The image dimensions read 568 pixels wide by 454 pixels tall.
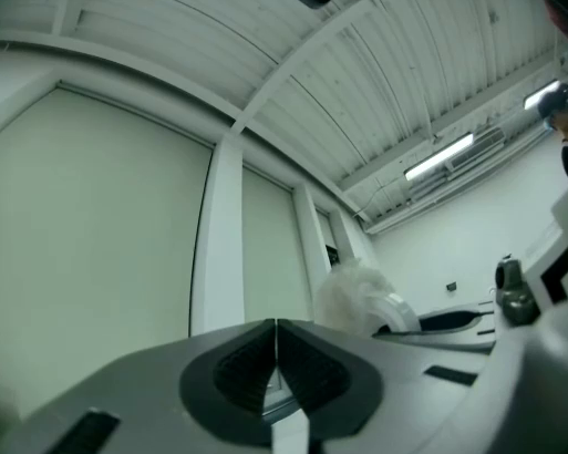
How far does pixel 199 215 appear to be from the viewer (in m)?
1.032

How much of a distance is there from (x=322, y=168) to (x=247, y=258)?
1717 mm

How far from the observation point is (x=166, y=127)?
110.0cm

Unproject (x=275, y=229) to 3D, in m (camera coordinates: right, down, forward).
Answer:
(-0.083, 0.026, 1.568)

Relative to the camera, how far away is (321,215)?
2.572 metres

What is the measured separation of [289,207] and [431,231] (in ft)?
9.938

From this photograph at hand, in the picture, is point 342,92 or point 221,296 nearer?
point 221,296

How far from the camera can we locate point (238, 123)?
4.472ft

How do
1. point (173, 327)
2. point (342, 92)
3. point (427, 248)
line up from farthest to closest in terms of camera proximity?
point (427, 248) > point (342, 92) > point (173, 327)

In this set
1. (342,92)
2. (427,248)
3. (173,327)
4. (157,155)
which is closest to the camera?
(173,327)

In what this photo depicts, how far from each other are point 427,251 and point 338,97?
3.155 metres

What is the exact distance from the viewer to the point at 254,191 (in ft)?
5.254

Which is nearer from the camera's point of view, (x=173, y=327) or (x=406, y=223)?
(x=173, y=327)

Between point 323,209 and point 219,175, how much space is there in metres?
1.881

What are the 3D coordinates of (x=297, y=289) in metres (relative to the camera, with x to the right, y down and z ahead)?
(0.119, 0.550, 1.404)

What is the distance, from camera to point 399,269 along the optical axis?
298.2 centimetres

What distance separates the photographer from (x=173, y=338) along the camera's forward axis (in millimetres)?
609

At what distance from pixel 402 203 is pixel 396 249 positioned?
1.010m

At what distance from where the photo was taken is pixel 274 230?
154.8 cm

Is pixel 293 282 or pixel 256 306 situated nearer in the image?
pixel 256 306

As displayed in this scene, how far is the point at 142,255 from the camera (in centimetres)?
68.1

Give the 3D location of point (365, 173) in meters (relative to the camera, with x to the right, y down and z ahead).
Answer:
(1.201, -0.797, 2.276)

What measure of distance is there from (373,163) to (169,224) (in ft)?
8.435
